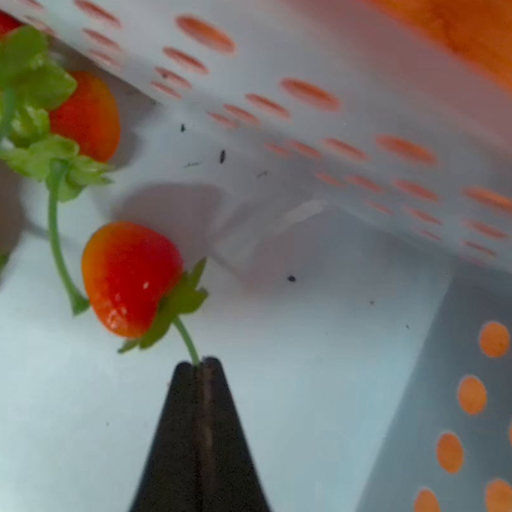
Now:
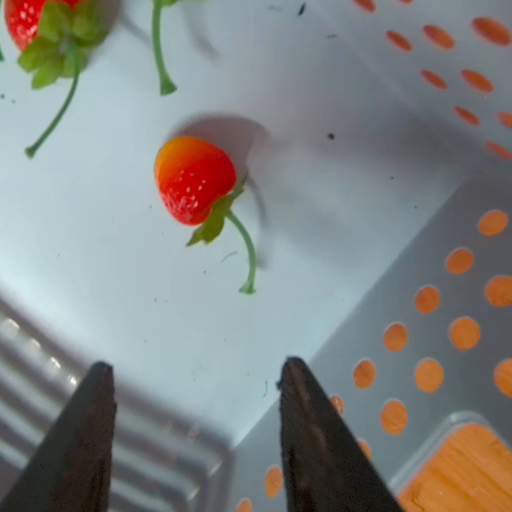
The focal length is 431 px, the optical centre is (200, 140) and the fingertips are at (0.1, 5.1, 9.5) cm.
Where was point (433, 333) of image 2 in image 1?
[468, 501]
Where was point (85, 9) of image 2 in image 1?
out of view
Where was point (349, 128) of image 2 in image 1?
[309, 262]
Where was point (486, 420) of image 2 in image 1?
out of view
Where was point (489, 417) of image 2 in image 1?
out of view
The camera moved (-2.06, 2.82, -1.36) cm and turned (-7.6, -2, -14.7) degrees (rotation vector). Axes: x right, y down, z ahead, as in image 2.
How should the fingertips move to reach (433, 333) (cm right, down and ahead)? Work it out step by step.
Match in image 1: (468, 501)
Lens distortion: small
With the camera's turn undone = (468, 501) rotated by (7.6, 2, 14.7) degrees = (374, 469)
Disparity in y = 469 − 333 = 136 px
Pixels from centre = 469 − 140 = 329 px
Depth = (focal length × move down − pixels from centre × move ahead) / disparity = (431 × 2.82 − 329 × (-1.36)) / 136 = (1215.42 − (-447.44)) / 136 = 1662.86 / 136 = 12.2 cm
Right of the camera ≈ 6.6 cm
Down from the camera ≈ 5.2 cm
Offset = (right, down, depth) − fingertips = (6.6, 5.2, 12.2) − (0.1, 5.1, 9.5) = (6.5, 0.1, 2.7) cm
Is that point where the fingertips would close? no
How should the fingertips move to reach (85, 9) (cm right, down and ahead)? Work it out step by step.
Match in image 1: out of view, so can't triangulate
Depth ≈ 11.6 cm
Right of the camera ≈ -3.1 cm
Down from the camera ≈ -3.3 cm
Offset = (right, down, depth) − fingertips = (-3.1, -3.3, 11.6) − (0.1, 5.1, 9.5) = (-3.2, -8.4, 2.1) cm
Is that point where the fingertips would close? no
